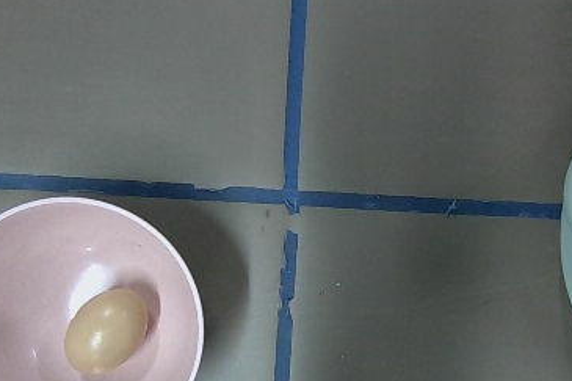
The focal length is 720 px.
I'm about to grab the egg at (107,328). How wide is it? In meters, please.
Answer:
about 0.058 meters
